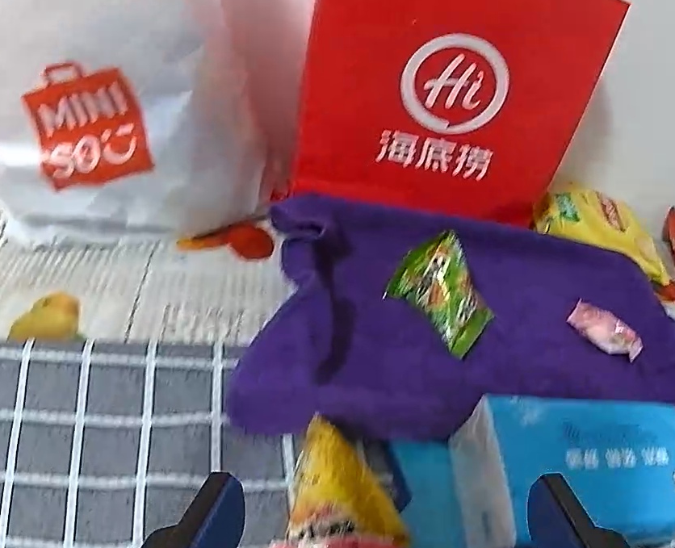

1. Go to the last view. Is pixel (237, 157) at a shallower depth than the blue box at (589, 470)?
nope
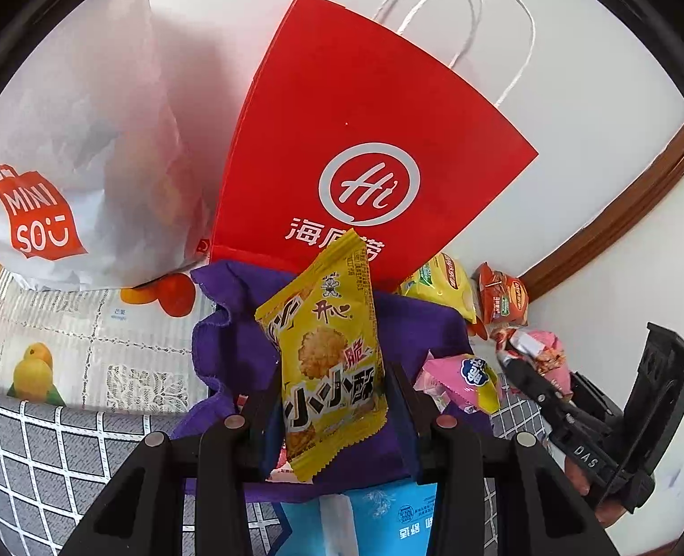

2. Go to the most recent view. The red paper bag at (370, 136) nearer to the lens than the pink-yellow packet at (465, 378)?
yep
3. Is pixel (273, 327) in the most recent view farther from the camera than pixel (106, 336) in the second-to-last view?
nope
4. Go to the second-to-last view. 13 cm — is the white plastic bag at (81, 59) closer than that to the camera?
nope
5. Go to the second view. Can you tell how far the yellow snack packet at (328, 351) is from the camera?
9.3 cm
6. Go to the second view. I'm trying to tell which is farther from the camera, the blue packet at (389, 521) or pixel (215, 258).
pixel (215, 258)
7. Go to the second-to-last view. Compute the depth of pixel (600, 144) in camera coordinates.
50.9 cm
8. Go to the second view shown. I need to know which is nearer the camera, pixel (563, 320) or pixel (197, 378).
pixel (197, 378)
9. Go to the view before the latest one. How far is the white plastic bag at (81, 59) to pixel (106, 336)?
18.8 cm
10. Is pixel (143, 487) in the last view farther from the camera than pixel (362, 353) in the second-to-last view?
nope
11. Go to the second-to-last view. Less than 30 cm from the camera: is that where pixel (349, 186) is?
nope
